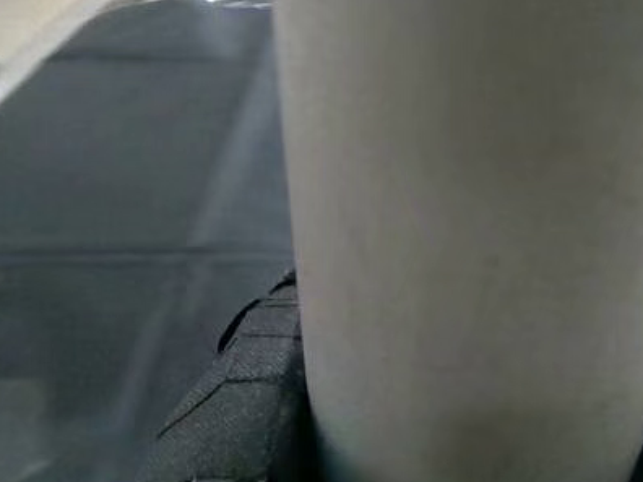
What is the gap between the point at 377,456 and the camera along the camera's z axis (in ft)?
0.20

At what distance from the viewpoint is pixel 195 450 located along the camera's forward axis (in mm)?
64

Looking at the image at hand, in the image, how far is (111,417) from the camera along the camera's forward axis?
24.3 cm

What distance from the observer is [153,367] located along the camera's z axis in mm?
261

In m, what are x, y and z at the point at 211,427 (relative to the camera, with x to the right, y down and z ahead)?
(-0.010, 0.018, 0.066)

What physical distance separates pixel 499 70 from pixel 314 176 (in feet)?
0.06

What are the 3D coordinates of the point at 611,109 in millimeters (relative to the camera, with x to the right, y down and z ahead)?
(20, -9, 44)

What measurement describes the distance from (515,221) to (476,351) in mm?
11

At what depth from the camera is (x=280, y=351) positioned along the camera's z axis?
7.2 centimetres

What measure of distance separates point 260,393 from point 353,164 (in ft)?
0.10

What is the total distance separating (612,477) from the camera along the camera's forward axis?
61 mm

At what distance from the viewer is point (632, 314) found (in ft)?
0.16

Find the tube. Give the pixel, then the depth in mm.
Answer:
[525,156], 46 mm

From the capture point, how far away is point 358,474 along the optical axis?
64 mm
